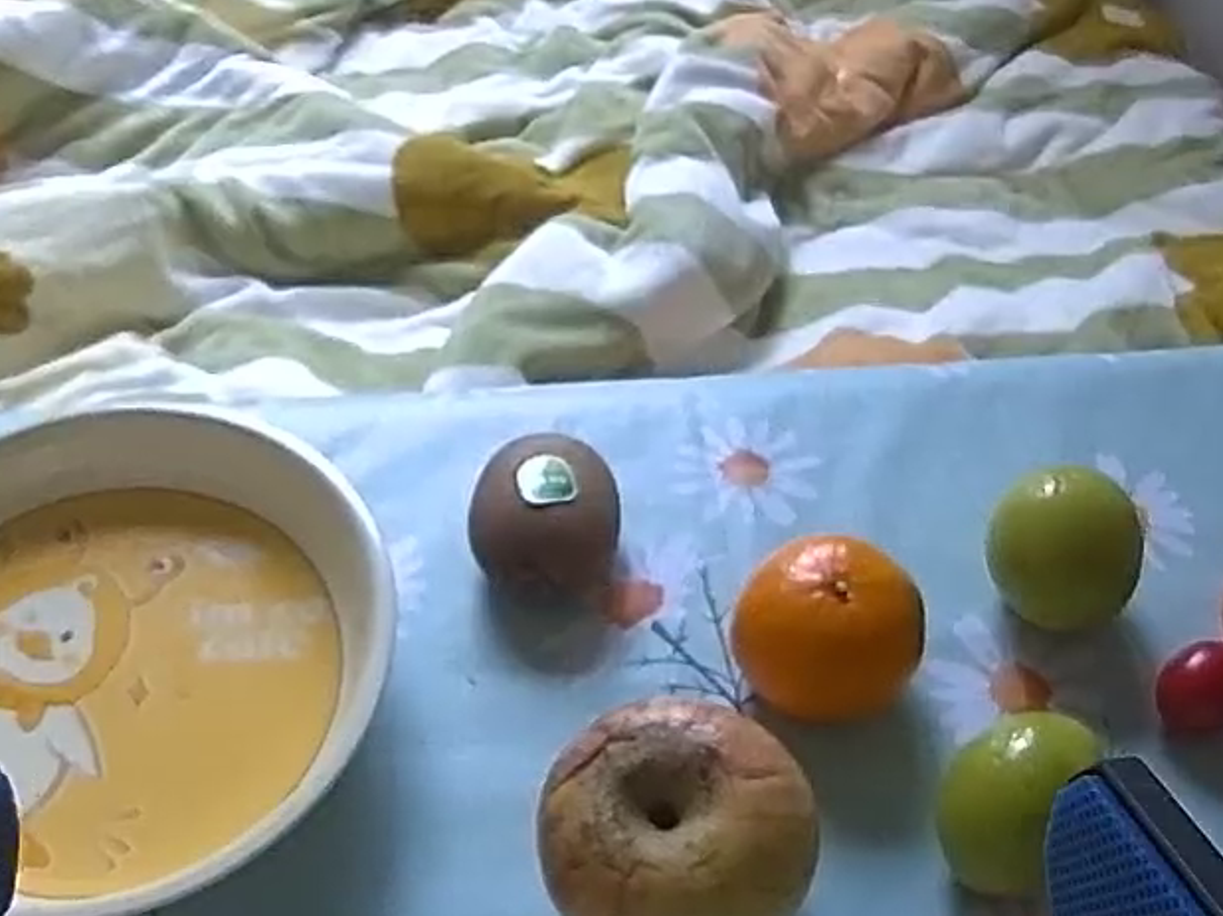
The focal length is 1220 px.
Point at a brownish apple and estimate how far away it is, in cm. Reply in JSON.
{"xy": [671, 820], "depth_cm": 29.1}
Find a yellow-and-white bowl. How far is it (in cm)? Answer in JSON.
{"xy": [276, 479], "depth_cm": 41.2}
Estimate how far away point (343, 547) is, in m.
0.392
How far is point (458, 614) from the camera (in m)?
0.401
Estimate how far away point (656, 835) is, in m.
0.283
